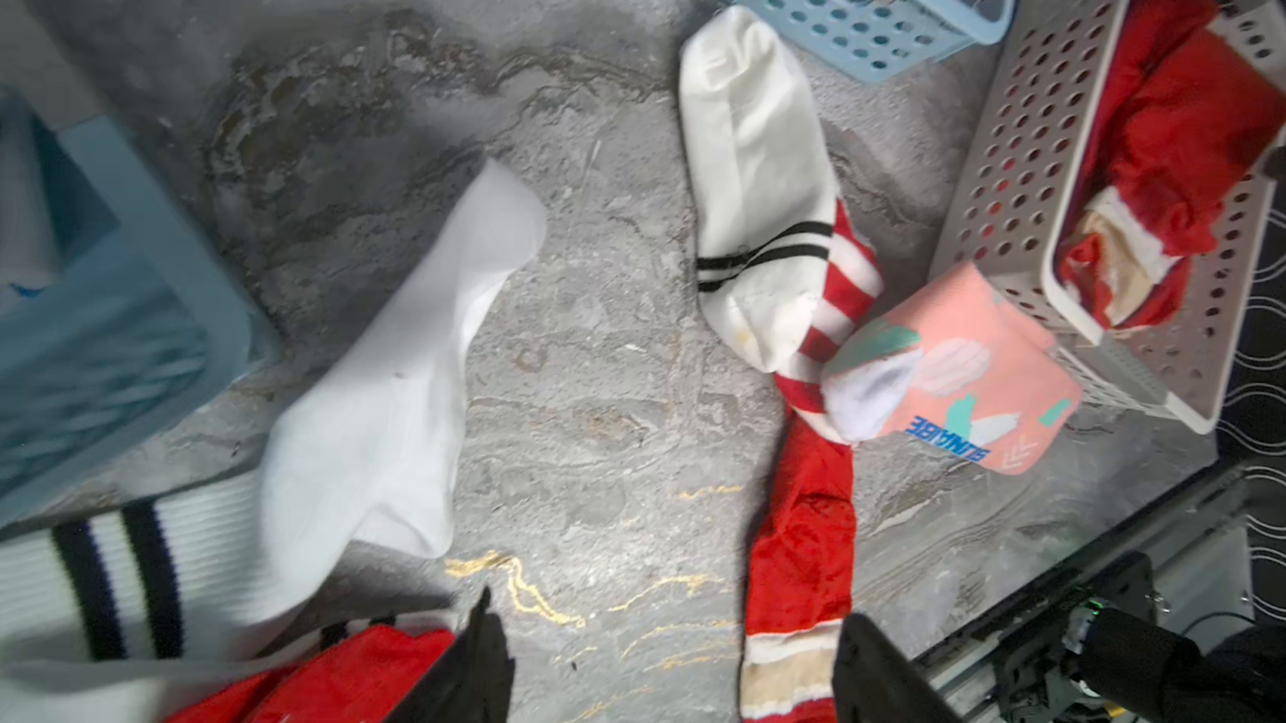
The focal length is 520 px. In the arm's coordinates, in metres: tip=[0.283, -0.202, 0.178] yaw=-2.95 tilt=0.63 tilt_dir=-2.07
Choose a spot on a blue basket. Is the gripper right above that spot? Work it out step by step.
Blue basket: pixel (955, 11)
Where the gripper would land: (529, 469)
Gap right in the image ≈ 0.178 m
Gap up in the image ≈ 0.198 m
Image right, in the arm's axes = (cos(yaw), sin(yaw)) = (cos(-2.95), sin(-2.95)) = (-0.982, -0.190)
Image up, in the arm's axes = (-sin(yaw), cos(yaw)) = (0.190, -0.982)
Move = gap right × image right + gap up × image up = 0.178 × (-0.982, -0.190) + 0.198 × (0.190, -0.982) = (-0.137, -0.228) m
Target = tip + move = (0.283, -0.202) + (-0.137, -0.228) = (0.146, -0.430) m
Distance to move = √((-0.137)² + (-0.228)²) = 0.266 m
Lined up (within 0.02 m)? 0.266 ≥ 0.02, so no
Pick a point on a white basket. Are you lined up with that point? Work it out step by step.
White basket: pixel (1021, 171)
Where the gripper would land: (529, 469)
Gap right in the image ≈ 0.281 m
Gap up in the image ≈ 0.153 m
Image right, in the arm's axes = (cos(yaw), sin(yaw)) = (cos(-2.95), sin(-2.95)) = (-0.982, -0.190)
Image up, in the arm's axes = (-sin(yaw), cos(yaw)) = (0.190, -0.982)
Move = gap right × image right + gap up × image up = 0.281 × (-0.982, -0.190) + 0.153 × (0.190, -0.982) = (-0.247, -0.204) m
Target = tip + move = (0.283, -0.202) + (-0.247, -0.204) = (0.036, -0.406) m
Distance to move = √((-0.247)² + (-0.204)²) = 0.320 m
Lined up (within 0.02 m)? 0.320 ≥ 0.02, so no
